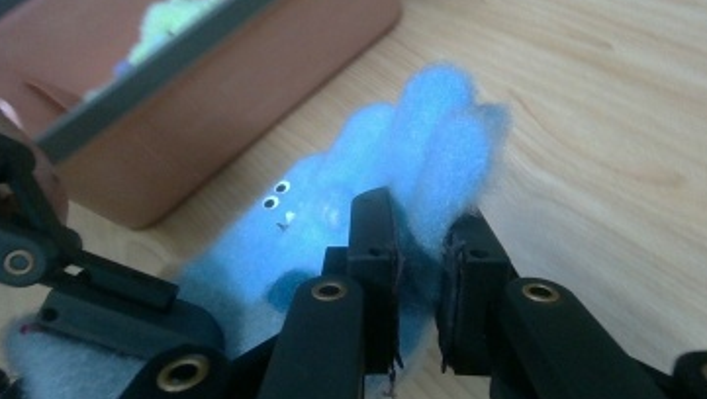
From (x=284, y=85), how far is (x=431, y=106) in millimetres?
179

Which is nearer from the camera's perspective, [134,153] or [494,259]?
[494,259]

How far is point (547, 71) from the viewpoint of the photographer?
0.24 metres

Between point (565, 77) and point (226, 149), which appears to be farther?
point (226, 149)

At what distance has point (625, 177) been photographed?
0.647ft

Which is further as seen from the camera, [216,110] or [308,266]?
[216,110]

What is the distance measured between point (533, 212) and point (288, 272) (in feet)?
0.46

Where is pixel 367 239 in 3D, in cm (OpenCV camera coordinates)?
(0.3, 0.7, 7.9)

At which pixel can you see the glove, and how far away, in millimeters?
(384, 157), 107 millimeters

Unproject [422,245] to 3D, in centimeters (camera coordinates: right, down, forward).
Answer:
(1.4, 1.0, 8.8)

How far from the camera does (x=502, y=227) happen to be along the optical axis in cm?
20.2

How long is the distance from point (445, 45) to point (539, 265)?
16.0cm

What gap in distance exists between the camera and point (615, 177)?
7.82 inches

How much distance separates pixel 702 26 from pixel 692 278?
15.3cm

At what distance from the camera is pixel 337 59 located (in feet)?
0.93

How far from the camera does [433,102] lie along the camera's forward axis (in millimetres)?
107

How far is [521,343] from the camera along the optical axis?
0.198 feet

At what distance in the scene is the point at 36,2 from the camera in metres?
0.32
